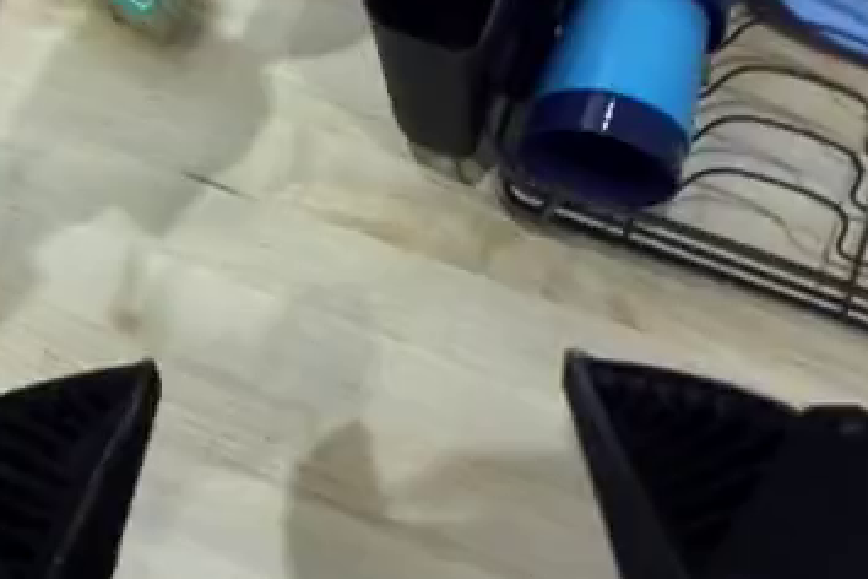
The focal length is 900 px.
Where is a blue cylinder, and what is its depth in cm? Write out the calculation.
Location: (609, 128)
Edge pixels: (567, 20), (702, 58)
Size in pixels = √((702 - 567)² + (58 - 20)²) = 140 px
Actual size ≈ 6.1 cm
Depth = focal length · actual size / size in pixels = 900 · 6.1 / 140 = 39.2 cm
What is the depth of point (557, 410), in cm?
44.6
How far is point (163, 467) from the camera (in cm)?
44.9
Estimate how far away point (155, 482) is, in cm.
44.8
